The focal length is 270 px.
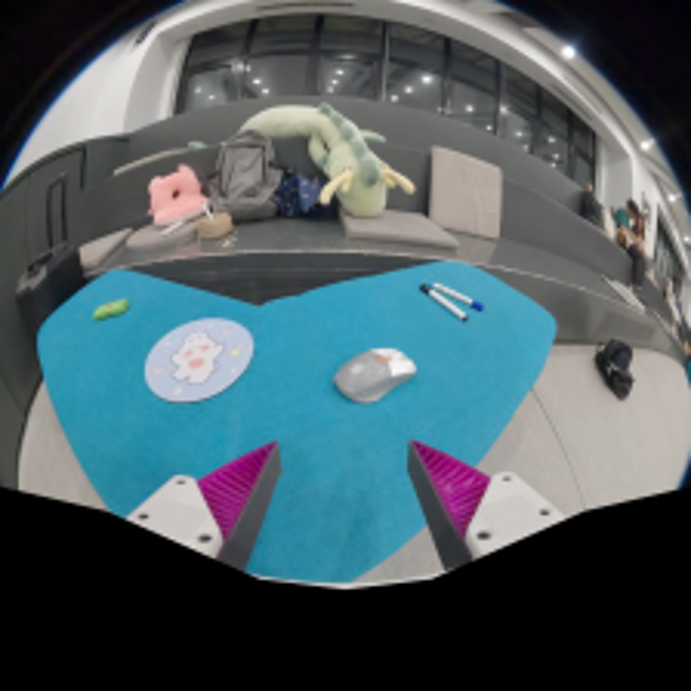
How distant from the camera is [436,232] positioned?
1031 mm

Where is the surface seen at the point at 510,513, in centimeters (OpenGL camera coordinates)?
(5.9, -6.1, -6.8)

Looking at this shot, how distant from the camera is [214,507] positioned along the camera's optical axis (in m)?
0.085

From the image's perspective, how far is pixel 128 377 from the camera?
33.4cm

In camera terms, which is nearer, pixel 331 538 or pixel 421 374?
pixel 331 538

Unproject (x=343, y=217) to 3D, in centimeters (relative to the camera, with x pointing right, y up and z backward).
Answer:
(-0.8, 53.2, -104.6)

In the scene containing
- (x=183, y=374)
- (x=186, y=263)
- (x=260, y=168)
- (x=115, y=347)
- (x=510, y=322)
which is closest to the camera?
(x=183, y=374)

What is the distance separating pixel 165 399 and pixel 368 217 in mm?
1049

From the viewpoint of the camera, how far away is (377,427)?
330 mm

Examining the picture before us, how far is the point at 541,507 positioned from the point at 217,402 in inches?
14.35

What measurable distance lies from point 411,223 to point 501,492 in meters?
1.202

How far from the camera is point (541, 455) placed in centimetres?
76.1

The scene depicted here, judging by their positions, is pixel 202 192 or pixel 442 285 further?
pixel 202 192

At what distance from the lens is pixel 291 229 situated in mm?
982

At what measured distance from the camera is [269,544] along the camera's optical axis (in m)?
0.203

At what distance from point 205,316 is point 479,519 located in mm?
545

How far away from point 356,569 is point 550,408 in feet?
3.919

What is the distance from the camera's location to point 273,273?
833mm

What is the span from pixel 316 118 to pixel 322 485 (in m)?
1.343

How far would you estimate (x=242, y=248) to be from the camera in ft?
2.652

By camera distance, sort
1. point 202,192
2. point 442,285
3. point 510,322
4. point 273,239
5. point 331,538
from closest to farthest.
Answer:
point 331,538
point 510,322
point 442,285
point 273,239
point 202,192

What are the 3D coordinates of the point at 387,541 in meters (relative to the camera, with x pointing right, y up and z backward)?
(0.042, -0.200, -0.217)
